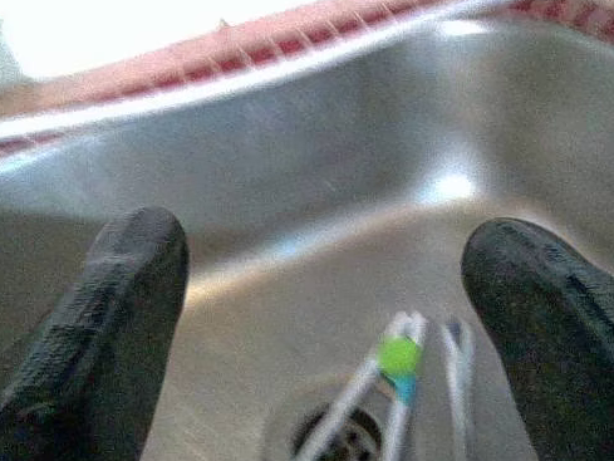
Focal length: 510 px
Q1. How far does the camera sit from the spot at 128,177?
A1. Depth: 12in.

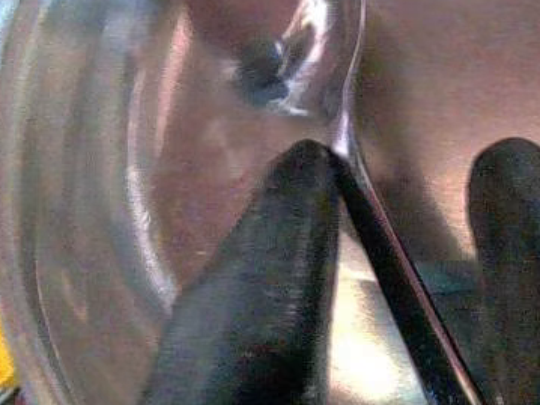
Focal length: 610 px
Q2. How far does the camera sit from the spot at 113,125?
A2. Depth: 5in.

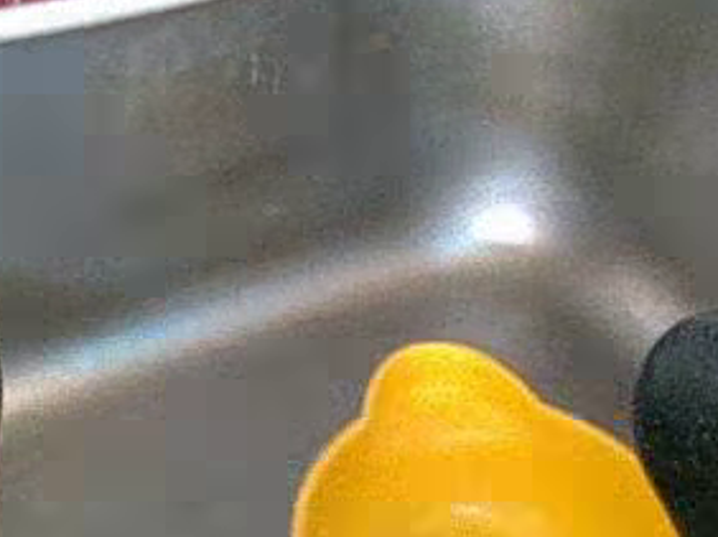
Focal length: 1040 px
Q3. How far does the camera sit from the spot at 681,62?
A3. Depth: 13in.

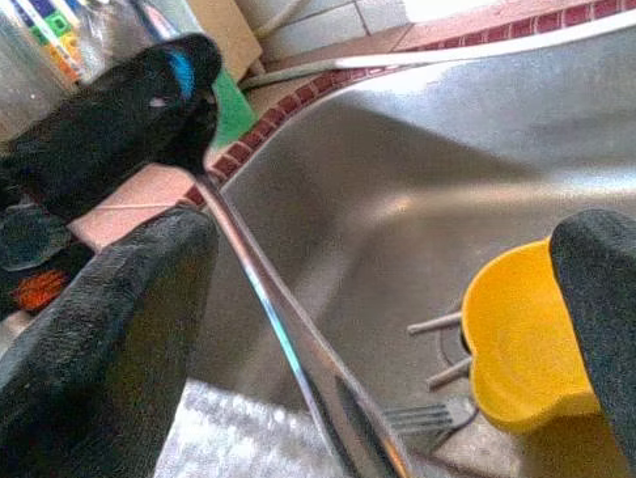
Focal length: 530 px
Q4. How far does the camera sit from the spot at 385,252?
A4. Depth: 19in.

